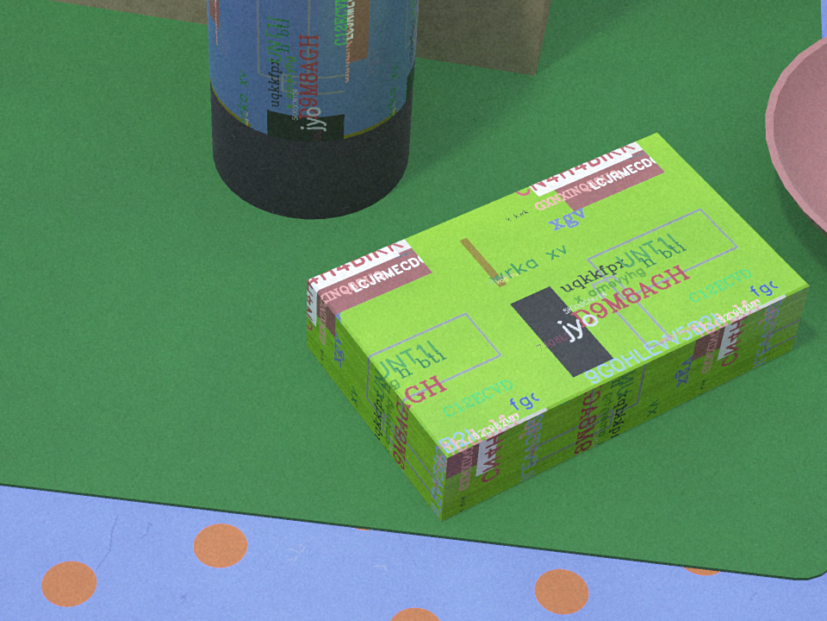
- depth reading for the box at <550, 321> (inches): 27.1
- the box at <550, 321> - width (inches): 3.7
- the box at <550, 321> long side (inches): 6.1
